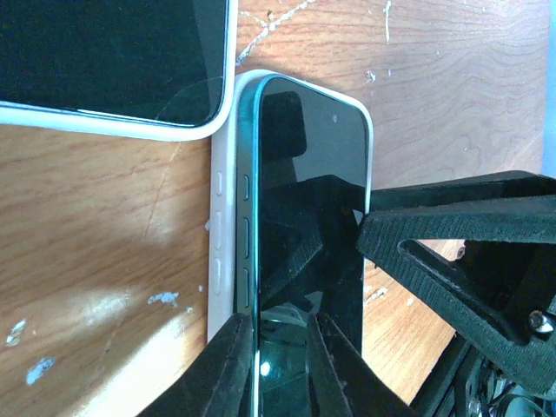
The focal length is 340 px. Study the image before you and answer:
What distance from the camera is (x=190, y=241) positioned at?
104 mm

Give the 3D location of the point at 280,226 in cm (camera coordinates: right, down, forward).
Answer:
(0.2, 0.5, 10.6)

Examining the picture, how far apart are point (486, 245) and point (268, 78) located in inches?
4.67

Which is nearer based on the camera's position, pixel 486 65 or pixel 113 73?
pixel 113 73

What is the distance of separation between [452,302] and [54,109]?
0.128 metres

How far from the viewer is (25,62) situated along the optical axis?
63mm

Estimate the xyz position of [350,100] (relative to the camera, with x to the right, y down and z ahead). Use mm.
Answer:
(29, -43, 132)

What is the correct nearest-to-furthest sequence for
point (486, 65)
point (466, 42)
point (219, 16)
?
point (219, 16)
point (466, 42)
point (486, 65)

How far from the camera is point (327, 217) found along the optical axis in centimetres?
12.4

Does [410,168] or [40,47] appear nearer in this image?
[40,47]

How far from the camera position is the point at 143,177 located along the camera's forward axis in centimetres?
9.2

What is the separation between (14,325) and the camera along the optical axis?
7.5 cm

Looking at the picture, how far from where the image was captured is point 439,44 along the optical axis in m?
0.214

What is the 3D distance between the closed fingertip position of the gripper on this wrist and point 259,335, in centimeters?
0.8

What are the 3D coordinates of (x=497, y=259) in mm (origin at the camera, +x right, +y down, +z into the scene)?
(93, 21, 141)

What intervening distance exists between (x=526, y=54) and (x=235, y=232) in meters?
0.439

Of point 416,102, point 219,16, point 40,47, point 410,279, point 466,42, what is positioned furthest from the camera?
point 466,42

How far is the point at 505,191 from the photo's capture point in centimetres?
14.5

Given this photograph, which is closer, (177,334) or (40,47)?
(40,47)

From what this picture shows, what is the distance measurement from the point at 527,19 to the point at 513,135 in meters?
0.122

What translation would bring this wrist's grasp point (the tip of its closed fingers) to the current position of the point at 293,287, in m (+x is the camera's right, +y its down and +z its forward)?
(0.005, -0.010, 0.016)

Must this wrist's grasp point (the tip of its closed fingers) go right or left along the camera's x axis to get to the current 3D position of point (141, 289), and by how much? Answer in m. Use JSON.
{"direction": "left", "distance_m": 0.039}

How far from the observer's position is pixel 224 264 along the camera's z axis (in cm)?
10.2

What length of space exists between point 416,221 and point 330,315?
4.7 cm

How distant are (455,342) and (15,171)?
338 millimetres

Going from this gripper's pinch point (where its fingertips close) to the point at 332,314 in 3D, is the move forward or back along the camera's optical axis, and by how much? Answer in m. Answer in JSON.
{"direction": "forward", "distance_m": 0.034}

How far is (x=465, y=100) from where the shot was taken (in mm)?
256
